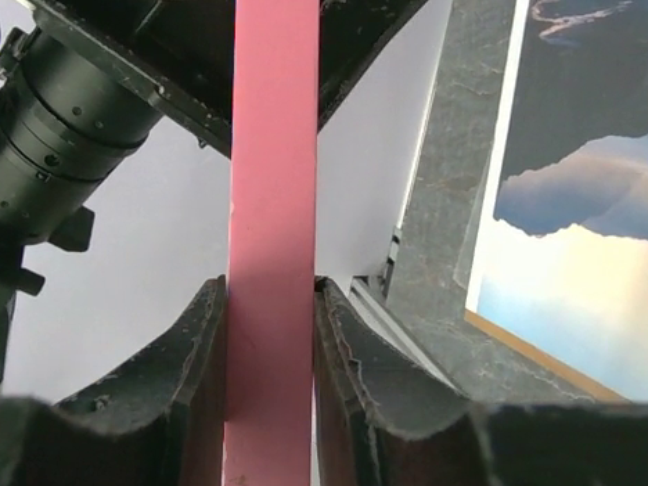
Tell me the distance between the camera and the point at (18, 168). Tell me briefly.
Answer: Roughly 234mm from the viewpoint.
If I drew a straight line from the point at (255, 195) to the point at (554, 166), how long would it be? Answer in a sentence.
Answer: I'd say 400mm.
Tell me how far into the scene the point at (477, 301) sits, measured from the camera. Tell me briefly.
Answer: 563mm.
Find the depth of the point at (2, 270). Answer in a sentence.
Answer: It's about 255mm away.
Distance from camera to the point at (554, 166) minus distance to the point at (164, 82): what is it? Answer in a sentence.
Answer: The point at (554, 166) is farther by 308mm.
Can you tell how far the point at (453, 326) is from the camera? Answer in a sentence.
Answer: The camera is 598mm from the point at (453, 326).
